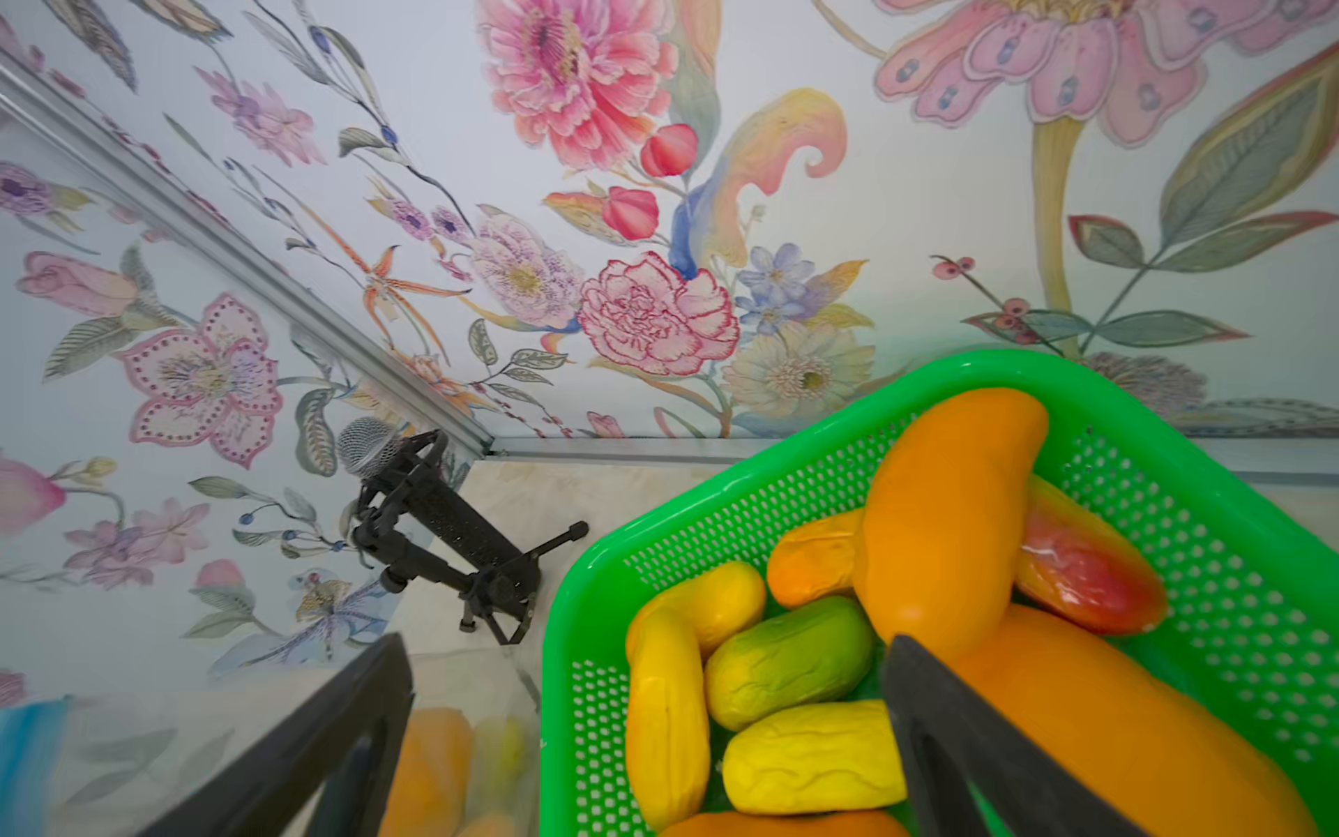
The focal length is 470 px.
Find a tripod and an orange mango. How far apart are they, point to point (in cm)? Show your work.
Tripod: at (499, 585), depth ~ 41.5 cm
Orange mango: at (946, 507), depth ~ 23.8 cm
Offset in the image plane ~ 30.3 cm
Depth offset = 41.5 - 23.8 = 17.7 cm
Total distance = sqrt(offset in the image plane**2 + depth offset**2) = sqrt(30.3**2 + 17.7**2) = 35.1 cm
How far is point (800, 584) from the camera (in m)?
0.31
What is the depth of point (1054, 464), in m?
0.28
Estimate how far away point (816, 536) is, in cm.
32.2
